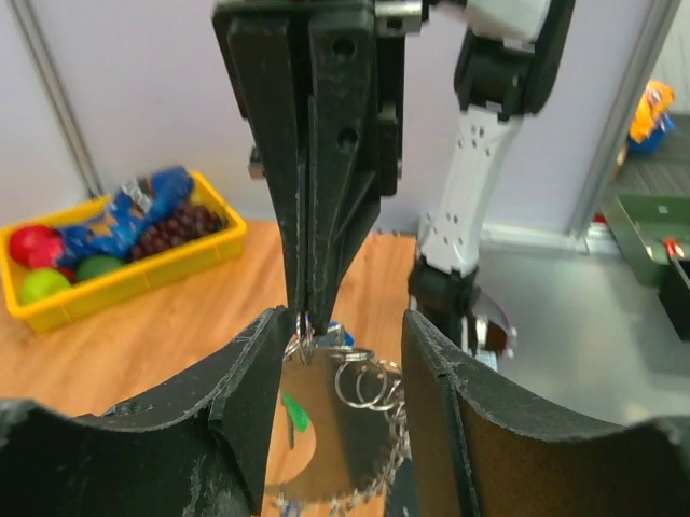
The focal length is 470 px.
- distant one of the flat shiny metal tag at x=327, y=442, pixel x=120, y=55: Pixel x=120, y=55
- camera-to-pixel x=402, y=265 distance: 82.6 centimetres
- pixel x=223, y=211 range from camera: 85.9 centimetres
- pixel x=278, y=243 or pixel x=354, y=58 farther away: Pixel x=278, y=243
